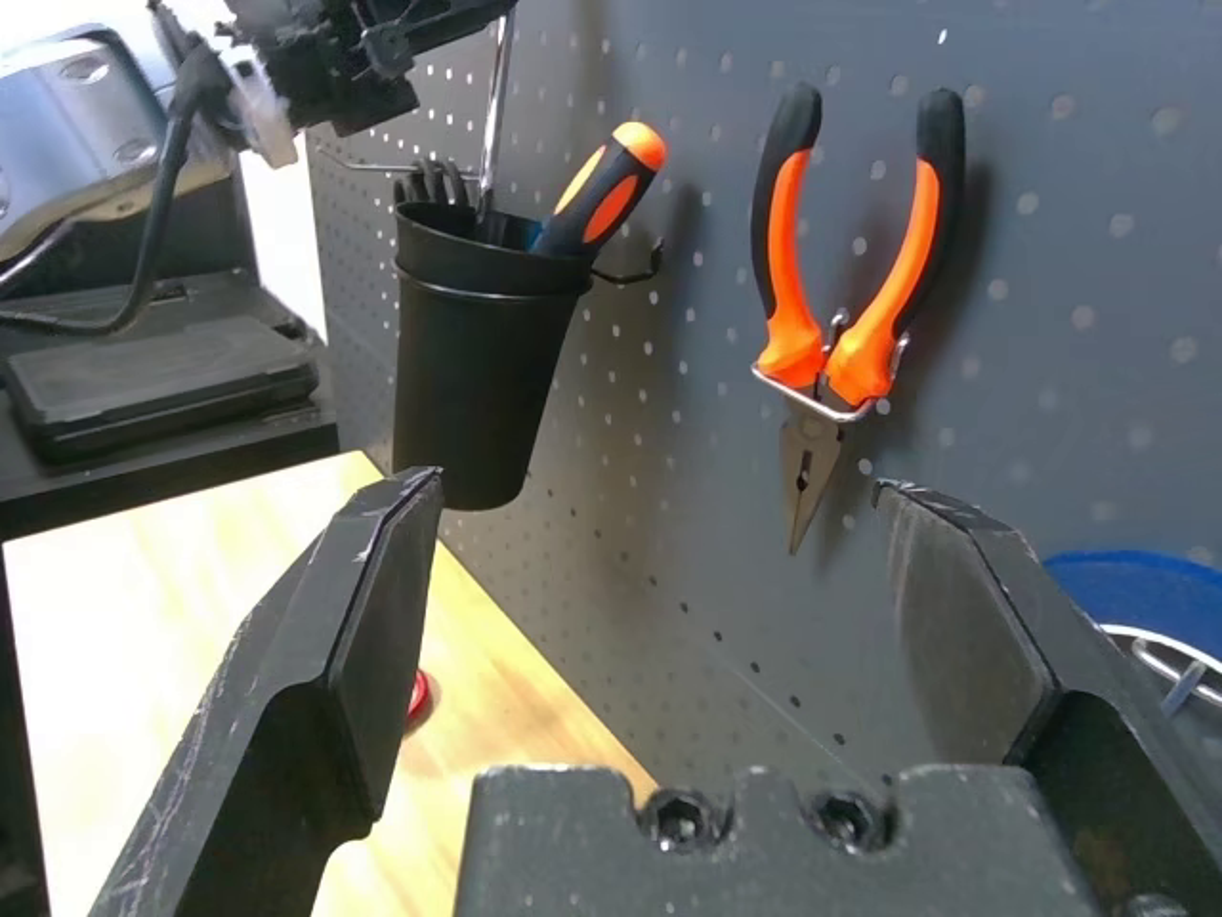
With y measured upward from the image's bottom edge, which of the black cup at 485,310 or the light wooden benchtop at 128,600 comes first when sorting by y descending?
Answer:
the black cup
In a nearest-first ordering of the black cup at 485,310 and the light wooden benchtop at 128,600 by distance from the camera, would placing the light wooden benchtop at 128,600 first be wrong or correct?
Answer:
wrong
If the image is covered over from the bottom upward, is the light wooden benchtop at 128,600 hidden before the black cup at 485,310?
Answer:
yes
From the camera's view, does putting your hand on the right side of the orange-handled pliers at 850,367 and pushing move the orange-handled pliers at 850,367 toward the black cup at 485,310?
Answer:
yes
If the camera were focused on the light wooden benchtop at 128,600, would switching to the black cup at 485,310 mean focusing nearer?
Answer:
yes
Would pushing the black cup at 485,310 to the left, as seen from the camera, move it toward the orange-handled pliers at 850,367?
Answer:
no
